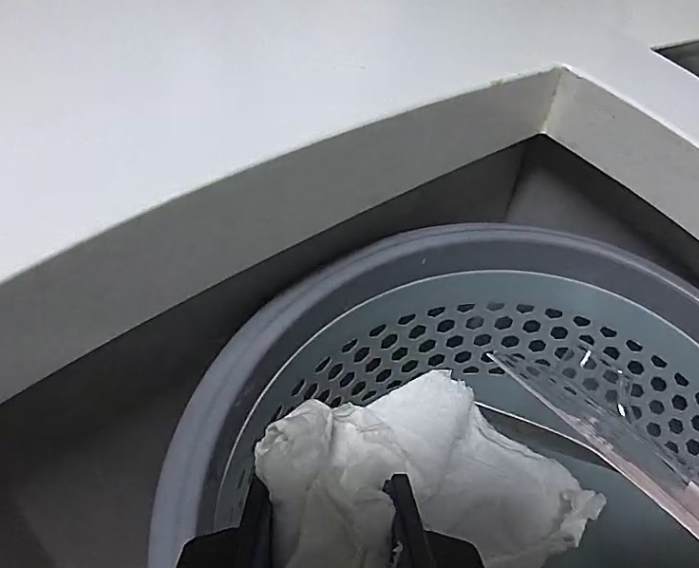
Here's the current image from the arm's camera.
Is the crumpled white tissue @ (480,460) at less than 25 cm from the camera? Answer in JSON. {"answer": true}
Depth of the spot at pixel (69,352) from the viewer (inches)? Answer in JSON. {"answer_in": 5.4}
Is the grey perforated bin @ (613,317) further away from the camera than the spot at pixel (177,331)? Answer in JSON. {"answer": true}
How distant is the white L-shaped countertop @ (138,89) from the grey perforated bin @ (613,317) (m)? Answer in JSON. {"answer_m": 0.221}
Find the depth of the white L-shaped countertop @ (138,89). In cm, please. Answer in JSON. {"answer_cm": 17.5}
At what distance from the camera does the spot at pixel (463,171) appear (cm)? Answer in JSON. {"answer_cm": 25.1}
